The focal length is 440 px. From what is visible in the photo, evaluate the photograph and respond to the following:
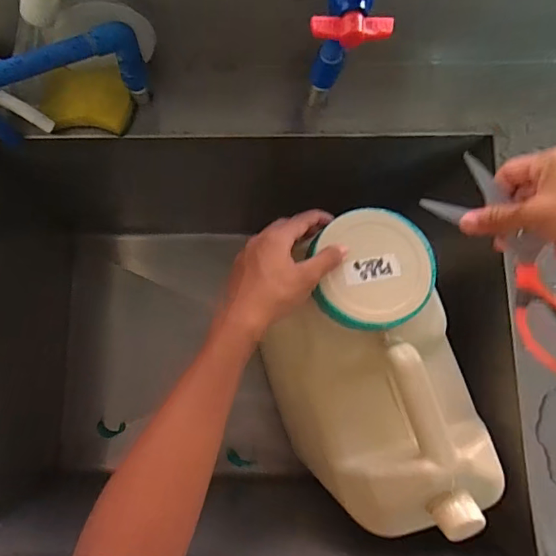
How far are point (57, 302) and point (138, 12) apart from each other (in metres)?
0.535

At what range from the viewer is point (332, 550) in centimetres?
62.3

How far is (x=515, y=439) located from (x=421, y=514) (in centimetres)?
13.3

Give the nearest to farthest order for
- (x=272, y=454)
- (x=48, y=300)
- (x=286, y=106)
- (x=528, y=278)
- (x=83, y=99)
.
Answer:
(x=528, y=278), (x=83, y=99), (x=286, y=106), (x=48, y=300), (x=272, y=454)

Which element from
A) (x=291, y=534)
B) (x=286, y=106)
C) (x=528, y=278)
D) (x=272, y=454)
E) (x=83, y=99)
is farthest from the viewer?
(x=272, y=454)

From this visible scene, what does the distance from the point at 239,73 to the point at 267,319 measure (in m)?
0.323

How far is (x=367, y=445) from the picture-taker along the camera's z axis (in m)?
0.482

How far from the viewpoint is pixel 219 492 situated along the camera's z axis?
791 millimetres

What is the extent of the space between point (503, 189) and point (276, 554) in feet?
1.691

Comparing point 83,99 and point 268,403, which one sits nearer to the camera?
point 83,99

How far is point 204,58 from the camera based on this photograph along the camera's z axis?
516 mm

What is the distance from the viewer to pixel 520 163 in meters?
0.410

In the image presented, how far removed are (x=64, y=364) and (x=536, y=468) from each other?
72.1 cm

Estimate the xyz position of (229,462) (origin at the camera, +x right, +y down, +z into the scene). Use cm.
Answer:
(-9.8, 34.2, 81.2)

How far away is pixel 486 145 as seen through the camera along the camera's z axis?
55.7 cm

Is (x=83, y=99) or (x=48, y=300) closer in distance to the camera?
(x=83, y=99)

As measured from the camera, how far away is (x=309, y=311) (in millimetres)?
487

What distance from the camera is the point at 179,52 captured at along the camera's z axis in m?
0.504

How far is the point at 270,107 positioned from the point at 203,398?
40.4 cm

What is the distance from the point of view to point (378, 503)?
0.452 m

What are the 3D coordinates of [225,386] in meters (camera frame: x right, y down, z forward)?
(-0.047, 0.090, 0.363)

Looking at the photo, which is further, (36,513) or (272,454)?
(272,454)

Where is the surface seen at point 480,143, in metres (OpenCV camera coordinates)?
(0.221, -0.153, 0.561)
